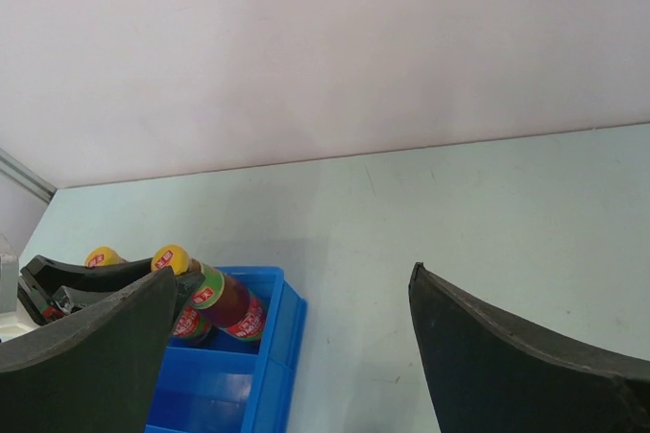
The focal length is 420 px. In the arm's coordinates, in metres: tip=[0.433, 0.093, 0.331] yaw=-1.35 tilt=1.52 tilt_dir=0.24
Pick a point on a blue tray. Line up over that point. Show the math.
Blue tray: pixel (222, 397)
Where the gripper would land: (421, 429)
Gap right in the image ≈ -0.216 m
Gap up in the image ≈ 0.047 m
Image right, in the arm's axes = (cos(yaw), sin(yaw)) = (cos(-1.35), sin(-1.35)) = (0.219, -0.976)
Image up, in the arm's axes = (-sin(yaw), cos(yaw)) = (0.976, 0.219)
Move = gap right × image right + gap up × image up = -0.216 × (0.219, -0.976) + 0.047 × (0.976, 0.219) = (-0.001, 0.221) m
New position = tip + move = (0.433, 0.093) + (-0.001, 0.221) = (0.432, 0.314) m
Distance to move = √((-0.001)² + 0.221²) = 0.221 m
Lined up to begin with (within 0.02 m)? 0.221 ≥ 0.02, so no
